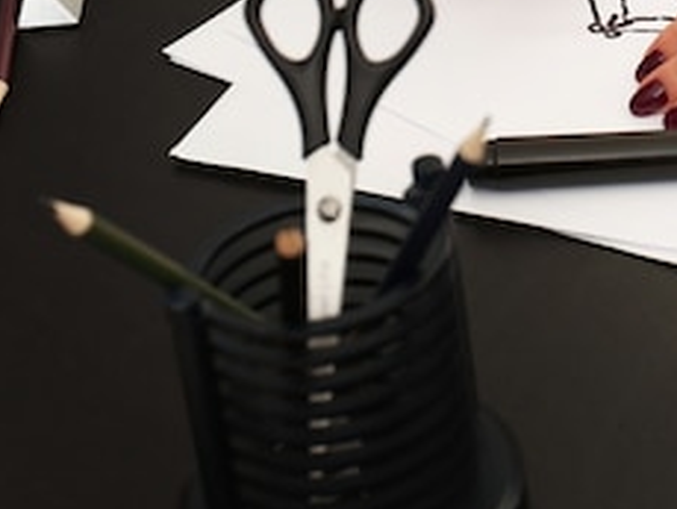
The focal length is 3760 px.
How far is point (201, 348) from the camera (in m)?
1.253
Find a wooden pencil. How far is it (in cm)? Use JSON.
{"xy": [139, 254], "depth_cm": 121.5}
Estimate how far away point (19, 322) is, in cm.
141.4
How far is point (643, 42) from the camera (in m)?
1.523
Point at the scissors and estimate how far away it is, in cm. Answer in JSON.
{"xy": [316, 89], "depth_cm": 129.4}
